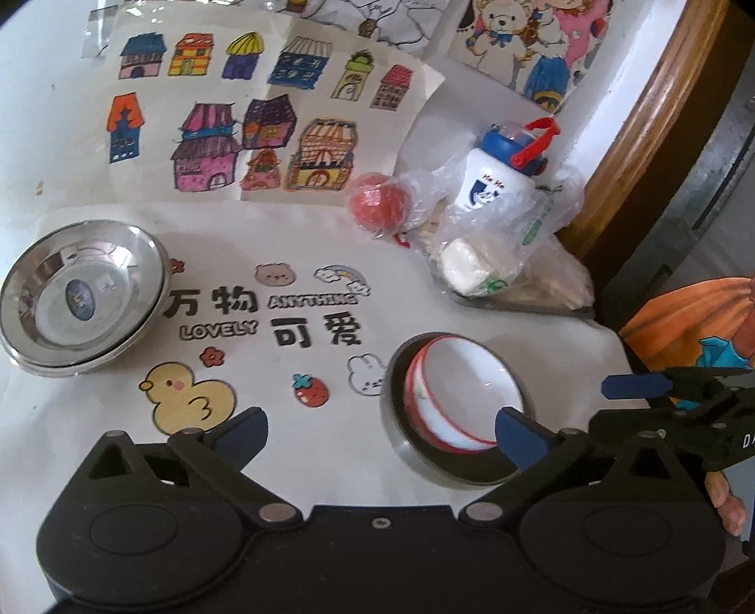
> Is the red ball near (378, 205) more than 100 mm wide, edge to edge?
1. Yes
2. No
2
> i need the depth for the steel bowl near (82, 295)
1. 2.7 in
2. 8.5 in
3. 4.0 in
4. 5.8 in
2
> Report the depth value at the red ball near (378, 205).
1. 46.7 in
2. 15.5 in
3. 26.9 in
2
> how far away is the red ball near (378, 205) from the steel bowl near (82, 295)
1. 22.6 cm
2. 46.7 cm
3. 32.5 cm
3
